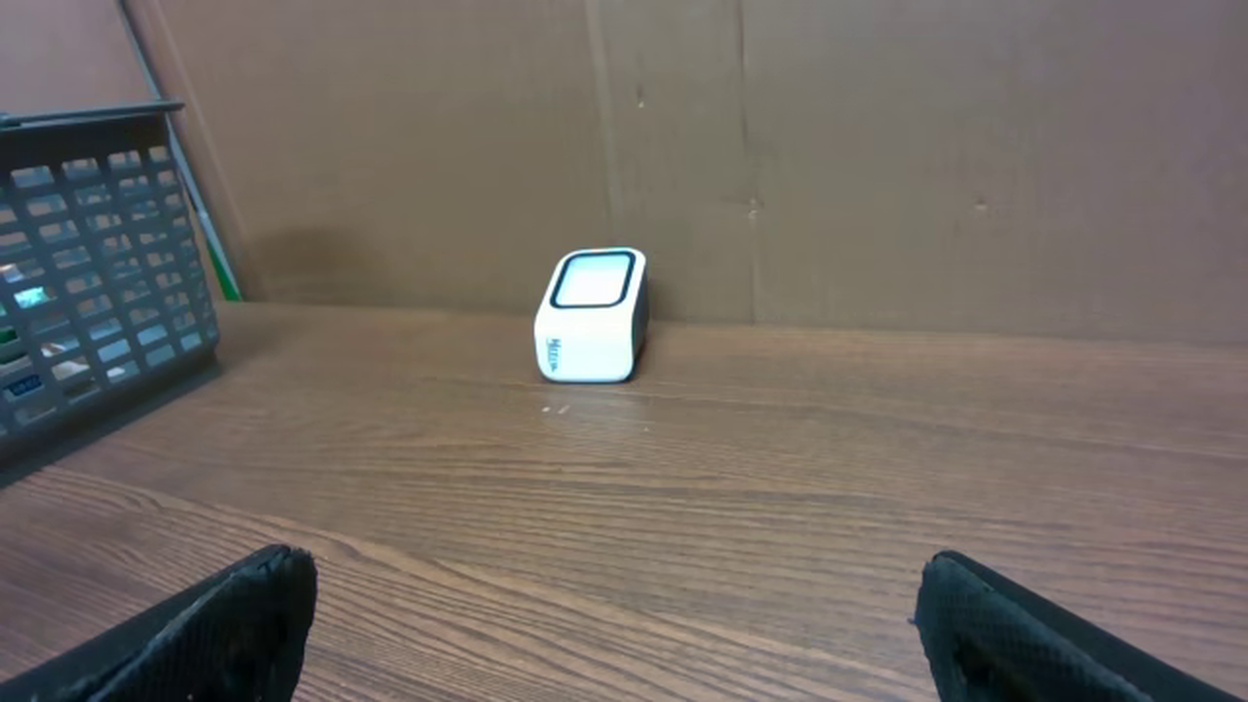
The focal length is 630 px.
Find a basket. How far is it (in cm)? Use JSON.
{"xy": [106, 301], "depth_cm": 57.1}
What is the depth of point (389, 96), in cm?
71.7
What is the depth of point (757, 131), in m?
0.562
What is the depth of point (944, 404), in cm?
46.7
